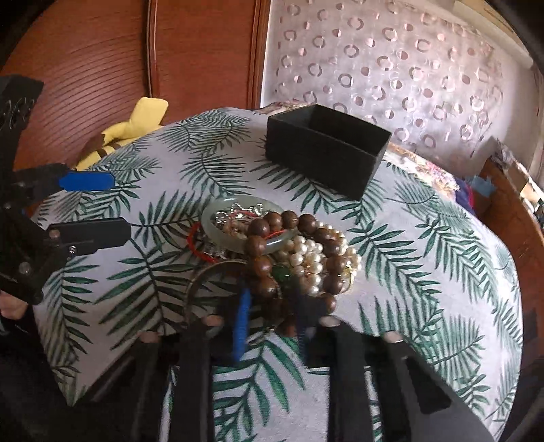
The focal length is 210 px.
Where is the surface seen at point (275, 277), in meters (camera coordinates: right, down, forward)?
(0.002, 0.029, 0.122)

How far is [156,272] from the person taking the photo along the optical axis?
0.139 metres

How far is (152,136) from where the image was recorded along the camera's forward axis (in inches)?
11.78

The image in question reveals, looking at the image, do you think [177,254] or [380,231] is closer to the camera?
[177,254]

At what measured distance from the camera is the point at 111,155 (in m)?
0.255

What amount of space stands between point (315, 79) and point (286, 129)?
6.714ft

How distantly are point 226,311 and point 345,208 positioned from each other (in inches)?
6.35

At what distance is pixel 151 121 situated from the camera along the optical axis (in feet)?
1.635

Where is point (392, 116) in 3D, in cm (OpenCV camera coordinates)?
(112.8, -105.4, 150.8)

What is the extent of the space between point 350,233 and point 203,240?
0.126 meters

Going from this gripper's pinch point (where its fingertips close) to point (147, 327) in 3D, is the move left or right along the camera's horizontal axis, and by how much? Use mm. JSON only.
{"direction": "left", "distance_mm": 84}

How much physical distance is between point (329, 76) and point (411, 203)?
2010 mm

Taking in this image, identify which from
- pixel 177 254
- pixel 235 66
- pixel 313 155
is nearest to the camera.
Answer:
pixel 177 254

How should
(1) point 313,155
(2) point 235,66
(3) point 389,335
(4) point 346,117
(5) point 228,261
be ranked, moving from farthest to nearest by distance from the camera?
(2) point 235,66
(4) point 346,117
(1) point 313,155
(5) point 228,261
(3) point 389,335

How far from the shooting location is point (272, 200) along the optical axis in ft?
0.659

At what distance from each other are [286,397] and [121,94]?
97.4 cm

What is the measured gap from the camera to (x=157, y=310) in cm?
11.9

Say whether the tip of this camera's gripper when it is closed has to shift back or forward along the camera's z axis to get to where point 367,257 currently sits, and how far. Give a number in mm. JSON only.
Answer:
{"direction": "forward", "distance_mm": 33}

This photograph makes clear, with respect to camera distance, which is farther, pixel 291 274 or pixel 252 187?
pixel 252 187

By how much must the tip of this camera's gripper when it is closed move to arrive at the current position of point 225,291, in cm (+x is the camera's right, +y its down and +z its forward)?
(-3.2, 0.5, 0.7)

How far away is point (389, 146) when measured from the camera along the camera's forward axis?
3.536 ft

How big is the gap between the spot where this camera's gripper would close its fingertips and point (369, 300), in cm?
7.3

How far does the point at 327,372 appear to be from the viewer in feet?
0.335

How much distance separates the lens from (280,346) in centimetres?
11.3

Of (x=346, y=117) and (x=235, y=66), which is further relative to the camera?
(x=235, y=66)

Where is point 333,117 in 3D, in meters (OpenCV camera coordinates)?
(0.094, -0.170, 0.275)

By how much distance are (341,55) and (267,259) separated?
2151 mm
